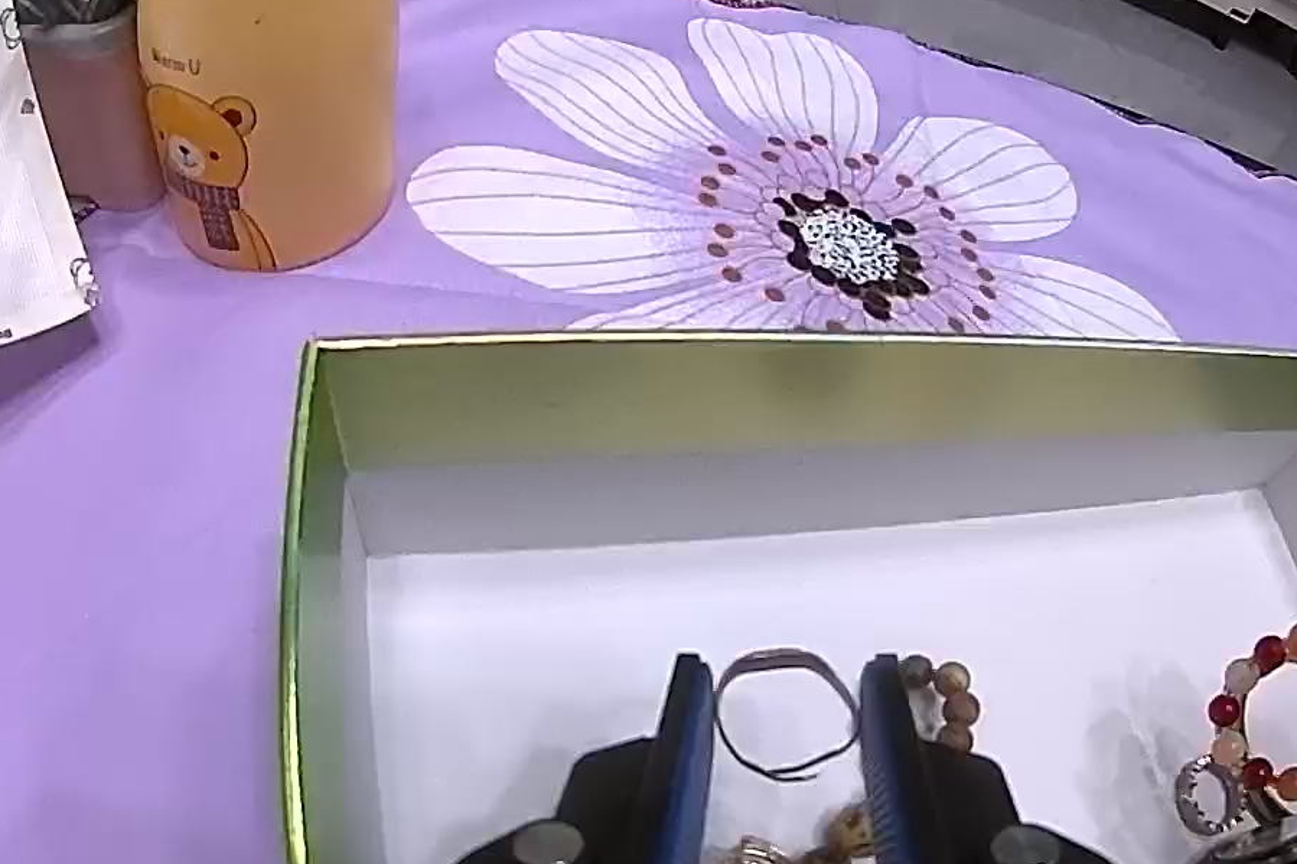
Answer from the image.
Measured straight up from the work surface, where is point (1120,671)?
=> 0.0 cm.
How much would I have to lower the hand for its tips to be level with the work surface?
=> 5.2 cm.
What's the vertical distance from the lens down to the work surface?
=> 17.5 cm.
